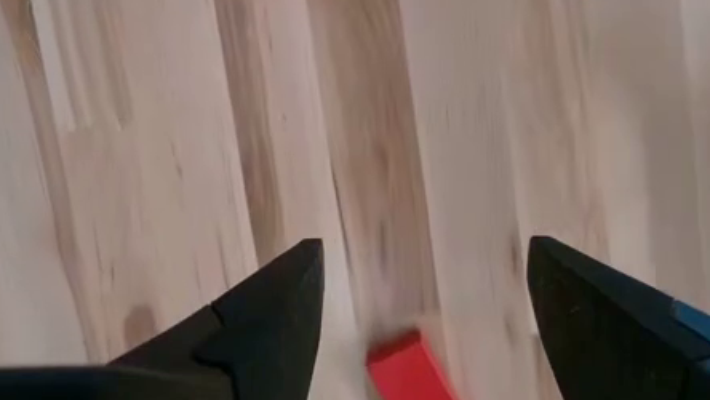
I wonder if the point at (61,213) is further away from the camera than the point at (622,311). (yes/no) Yes
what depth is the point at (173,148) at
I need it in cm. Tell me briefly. Around 25.8 cm.
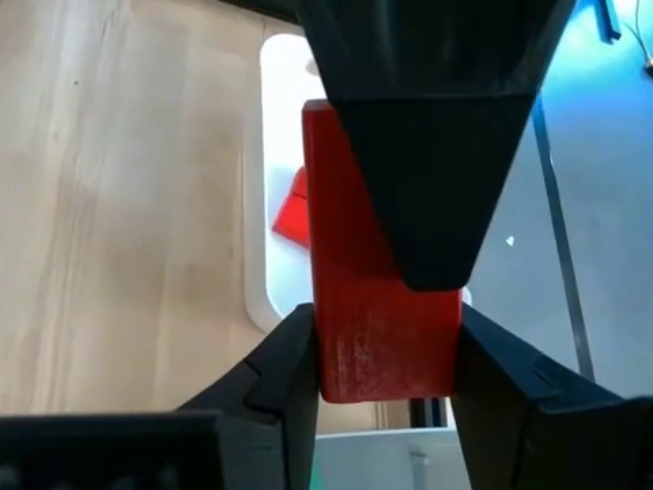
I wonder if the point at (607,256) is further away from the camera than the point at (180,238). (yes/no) Yes
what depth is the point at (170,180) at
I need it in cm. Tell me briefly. Around 32.2 cm.
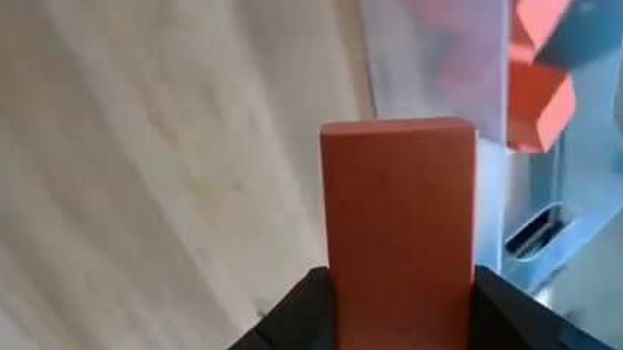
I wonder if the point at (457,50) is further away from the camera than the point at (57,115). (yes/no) Yes
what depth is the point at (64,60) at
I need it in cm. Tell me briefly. Around 15.7 cm.
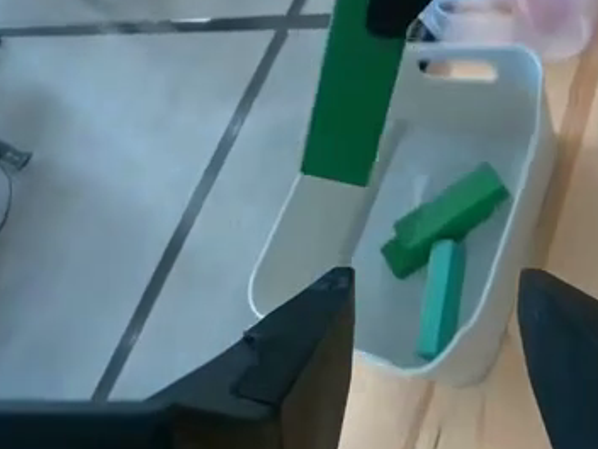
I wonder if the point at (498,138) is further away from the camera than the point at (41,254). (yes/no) No
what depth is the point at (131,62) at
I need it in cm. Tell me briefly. Around 287.0 cm.
